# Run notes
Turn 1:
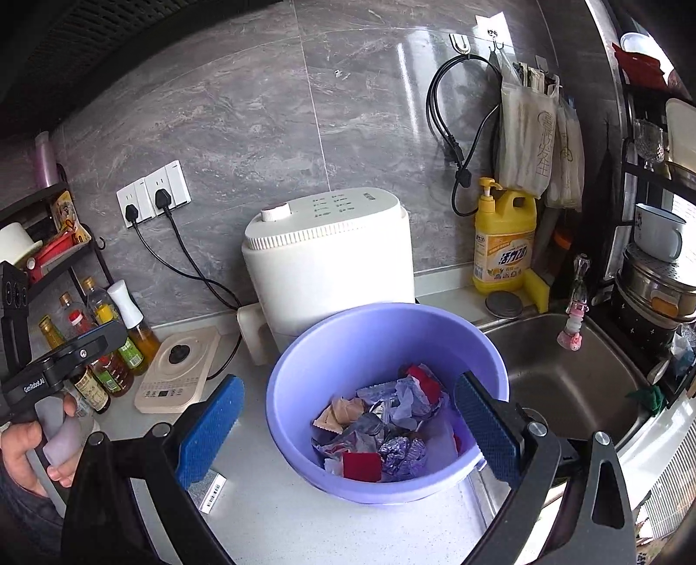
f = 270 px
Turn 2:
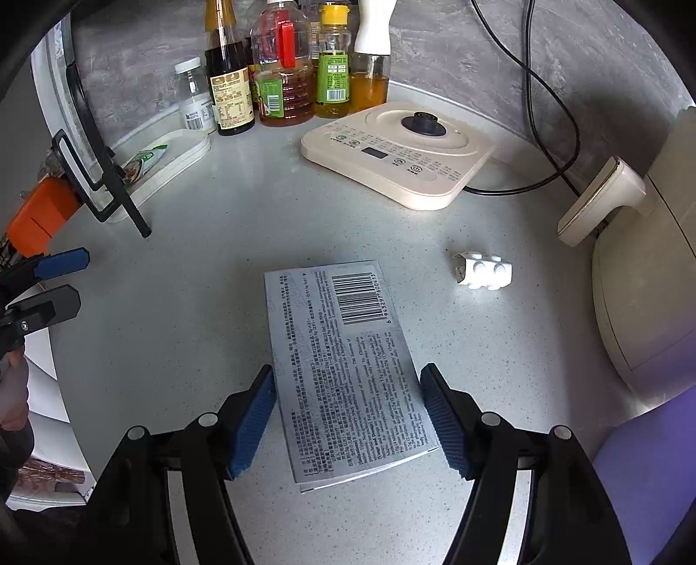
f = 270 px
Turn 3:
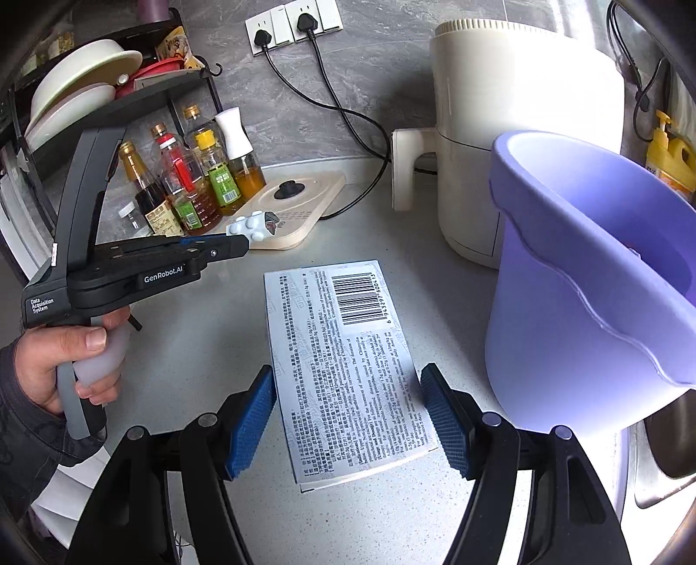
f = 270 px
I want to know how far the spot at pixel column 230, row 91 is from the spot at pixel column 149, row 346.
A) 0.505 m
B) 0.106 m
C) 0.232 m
A
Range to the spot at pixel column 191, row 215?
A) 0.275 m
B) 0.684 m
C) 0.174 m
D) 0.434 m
D
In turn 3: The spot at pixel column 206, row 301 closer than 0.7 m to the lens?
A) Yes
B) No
A
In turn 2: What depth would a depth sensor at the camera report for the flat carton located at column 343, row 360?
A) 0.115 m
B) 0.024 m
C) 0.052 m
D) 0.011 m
A
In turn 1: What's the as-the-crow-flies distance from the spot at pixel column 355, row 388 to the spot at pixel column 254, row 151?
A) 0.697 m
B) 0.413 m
B
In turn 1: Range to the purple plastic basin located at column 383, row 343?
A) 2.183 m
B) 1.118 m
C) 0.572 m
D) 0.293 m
D
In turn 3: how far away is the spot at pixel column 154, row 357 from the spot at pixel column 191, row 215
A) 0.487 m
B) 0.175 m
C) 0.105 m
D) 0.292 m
D
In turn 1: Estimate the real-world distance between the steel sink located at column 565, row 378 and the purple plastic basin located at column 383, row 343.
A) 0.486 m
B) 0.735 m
A
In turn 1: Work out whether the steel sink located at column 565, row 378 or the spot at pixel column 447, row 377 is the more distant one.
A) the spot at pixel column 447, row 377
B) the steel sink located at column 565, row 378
B
